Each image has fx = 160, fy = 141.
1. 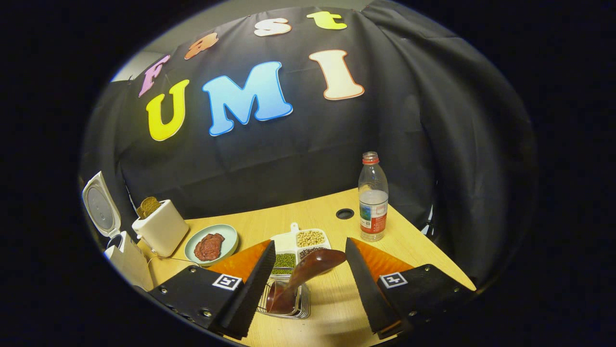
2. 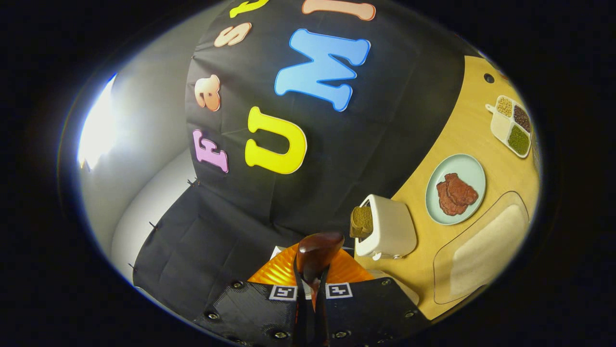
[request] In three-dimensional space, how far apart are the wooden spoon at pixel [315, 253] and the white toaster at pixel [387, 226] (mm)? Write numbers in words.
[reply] Three hundred fifty-eight millimetres.
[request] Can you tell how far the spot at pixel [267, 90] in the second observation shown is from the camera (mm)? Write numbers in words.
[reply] Four hundred eighty millimetres.
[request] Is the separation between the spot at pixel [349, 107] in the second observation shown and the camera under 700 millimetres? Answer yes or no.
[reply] Yes.
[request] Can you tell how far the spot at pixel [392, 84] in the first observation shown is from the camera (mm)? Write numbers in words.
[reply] Four hundred fifty-four millimetres.
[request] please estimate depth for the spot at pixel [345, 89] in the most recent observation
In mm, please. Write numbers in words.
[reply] Four hundred ten millimetres.
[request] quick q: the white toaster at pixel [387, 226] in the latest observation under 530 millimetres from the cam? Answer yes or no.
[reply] Yes.
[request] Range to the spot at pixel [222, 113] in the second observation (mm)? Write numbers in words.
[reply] Five hundred ninety-two millimetres.
